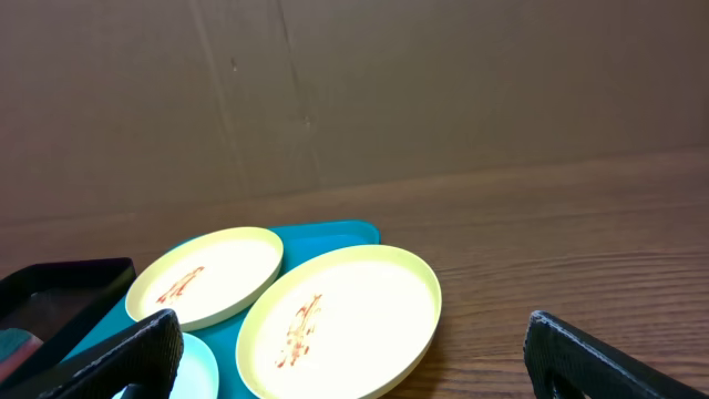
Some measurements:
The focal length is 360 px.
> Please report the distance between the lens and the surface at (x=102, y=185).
around 28.4 inches
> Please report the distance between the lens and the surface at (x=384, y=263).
around 15.1 inches
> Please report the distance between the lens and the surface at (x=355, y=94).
around 22.8 inches
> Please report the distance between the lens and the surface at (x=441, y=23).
around 20.4 inches
